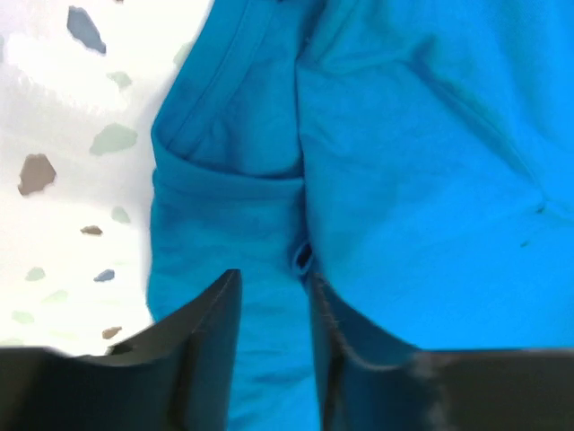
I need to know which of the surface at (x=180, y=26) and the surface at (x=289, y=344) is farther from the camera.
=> Checking the surface at (x=180, y=26) against the surface at (x=289, y=344), the farther from the camera turns out to be the surface at (x=289, y=344).
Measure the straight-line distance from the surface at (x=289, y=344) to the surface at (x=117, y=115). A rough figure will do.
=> The direct distance between the surface at (x=289, y=344) and the surface at (x=117, y=115) works out to 18 cm.
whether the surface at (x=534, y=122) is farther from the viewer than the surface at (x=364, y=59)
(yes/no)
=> Yes
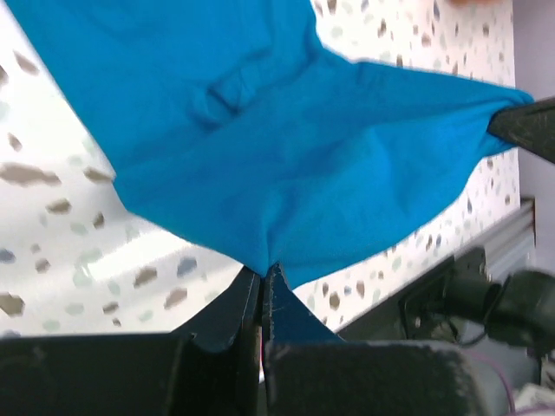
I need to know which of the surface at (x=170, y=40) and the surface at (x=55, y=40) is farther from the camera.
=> Checking the surface at (x=170, y=40) against the surface at (x=55, y=40), the farther from the camera turns out to be the surface at (x=170, y=40).
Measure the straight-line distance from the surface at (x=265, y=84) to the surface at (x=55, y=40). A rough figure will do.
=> The direct distance between the surface at (x=265, y=84) and the surface at (x=55, y=40) works out to 15 cm.
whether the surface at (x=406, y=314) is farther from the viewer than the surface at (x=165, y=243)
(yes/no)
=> Yes
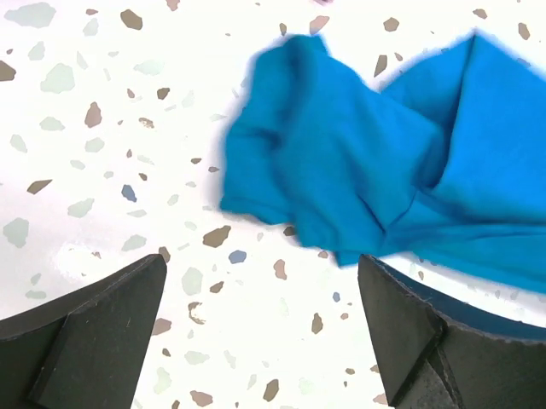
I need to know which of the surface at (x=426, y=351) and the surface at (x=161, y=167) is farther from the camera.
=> Checking the surface at (x=426, y=351) against the surface at (x=161, y=167), the farther from the camera turns out to be the surface at (x=161, y=167).
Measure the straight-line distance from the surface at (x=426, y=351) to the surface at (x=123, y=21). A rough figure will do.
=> The direct distance between the surface at (x=426, y=351) and the surface at (x=123, y=21) works out to 32 cm.
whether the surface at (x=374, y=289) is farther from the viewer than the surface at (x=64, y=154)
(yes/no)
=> No
